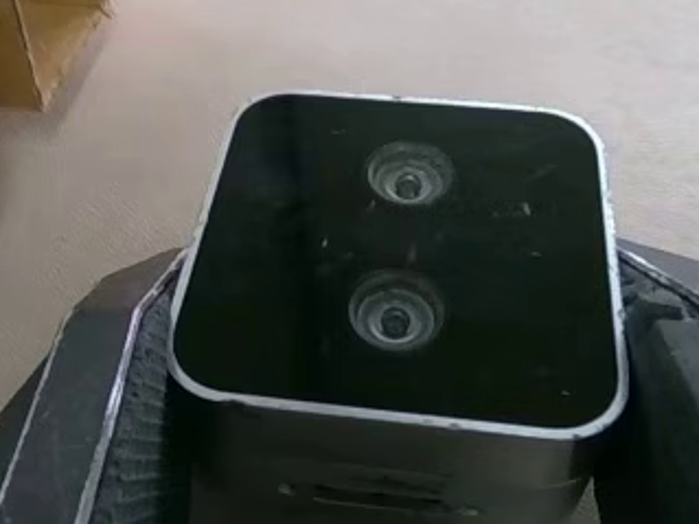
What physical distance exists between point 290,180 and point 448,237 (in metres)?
0.017

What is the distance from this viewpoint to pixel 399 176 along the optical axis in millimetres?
92

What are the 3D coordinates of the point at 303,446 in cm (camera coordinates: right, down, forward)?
(-0.4, 1.6, 7.6)

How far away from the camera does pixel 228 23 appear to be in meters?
0.153

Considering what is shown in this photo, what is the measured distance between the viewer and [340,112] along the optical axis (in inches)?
3.75

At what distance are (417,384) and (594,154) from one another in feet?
0.113

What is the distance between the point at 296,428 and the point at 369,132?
3.5 centimetres

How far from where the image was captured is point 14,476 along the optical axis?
6.1 cm

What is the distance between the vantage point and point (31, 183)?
12.3 centimetres

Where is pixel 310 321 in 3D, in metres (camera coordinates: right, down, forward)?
(-0.004, 0.005, 0.081)

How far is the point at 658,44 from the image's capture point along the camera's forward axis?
153 millimetres

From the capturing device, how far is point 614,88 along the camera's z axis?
144 mm

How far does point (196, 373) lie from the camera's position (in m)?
0.076

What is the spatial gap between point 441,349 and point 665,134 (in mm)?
75

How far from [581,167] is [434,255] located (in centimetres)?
2.0

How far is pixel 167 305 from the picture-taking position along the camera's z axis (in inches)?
3.16

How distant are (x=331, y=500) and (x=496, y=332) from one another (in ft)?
0.074

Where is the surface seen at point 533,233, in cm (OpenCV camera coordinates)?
(1.8, -0.3, 8.8)
